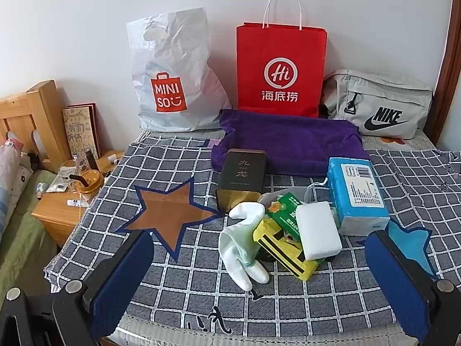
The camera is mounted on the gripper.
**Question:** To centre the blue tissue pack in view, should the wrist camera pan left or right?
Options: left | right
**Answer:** right

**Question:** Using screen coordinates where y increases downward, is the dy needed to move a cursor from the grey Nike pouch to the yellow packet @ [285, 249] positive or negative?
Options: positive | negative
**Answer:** positive

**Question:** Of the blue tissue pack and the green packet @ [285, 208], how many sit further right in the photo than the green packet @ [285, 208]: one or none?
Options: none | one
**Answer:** one

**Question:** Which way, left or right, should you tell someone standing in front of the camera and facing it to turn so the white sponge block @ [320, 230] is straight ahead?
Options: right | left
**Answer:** left

